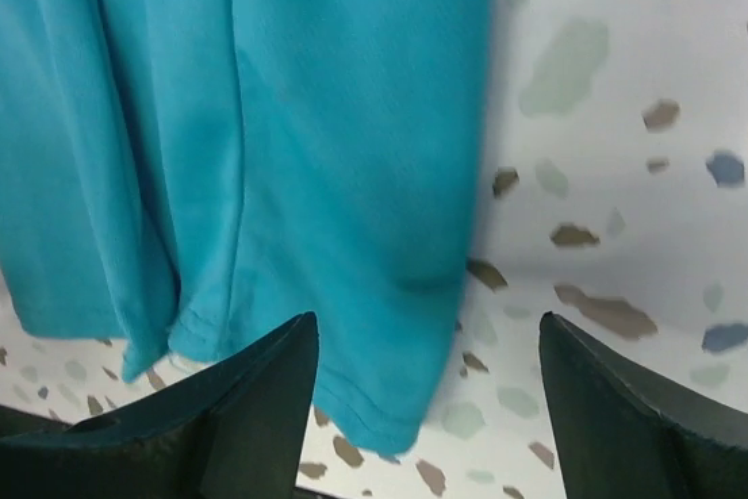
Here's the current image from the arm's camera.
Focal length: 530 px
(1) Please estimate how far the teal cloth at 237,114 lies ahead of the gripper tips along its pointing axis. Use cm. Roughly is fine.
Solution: 6
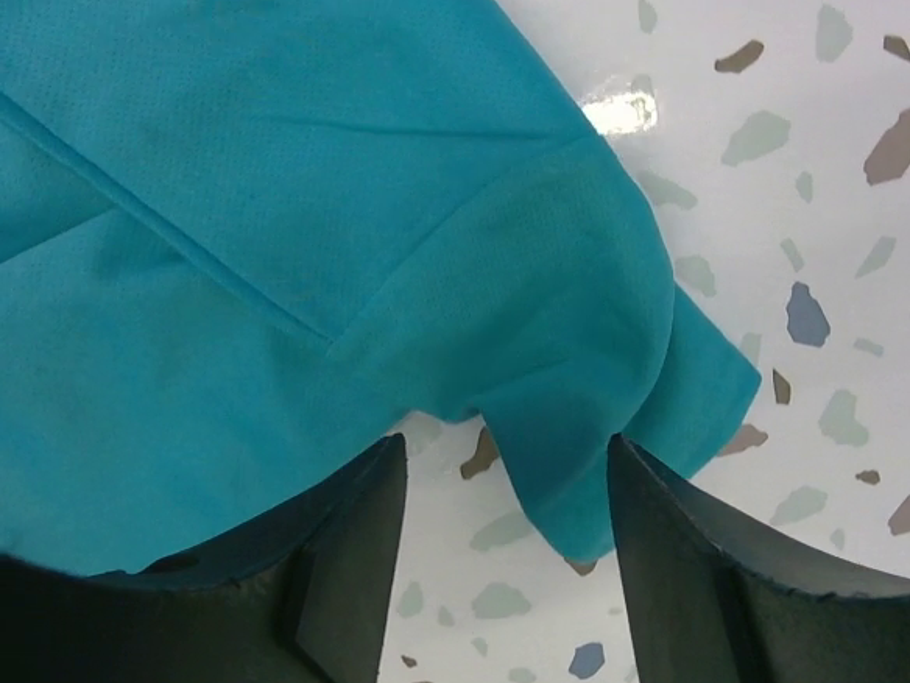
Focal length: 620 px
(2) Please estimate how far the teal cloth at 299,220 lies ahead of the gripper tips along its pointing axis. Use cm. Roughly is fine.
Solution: 5
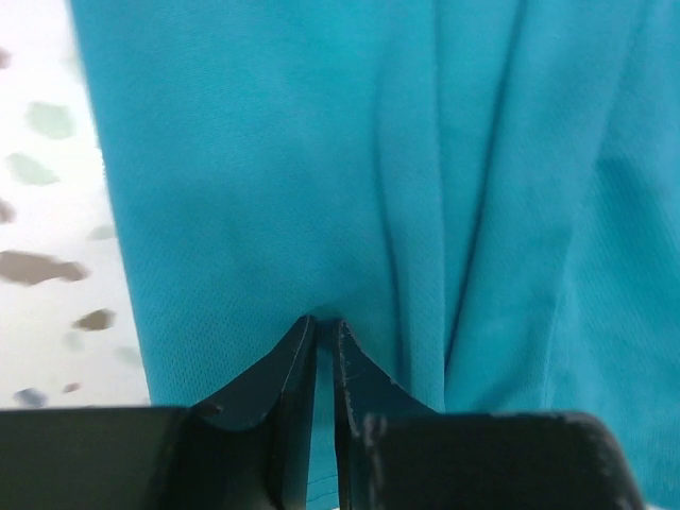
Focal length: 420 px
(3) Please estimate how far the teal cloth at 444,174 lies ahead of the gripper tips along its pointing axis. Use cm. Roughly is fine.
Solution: 3
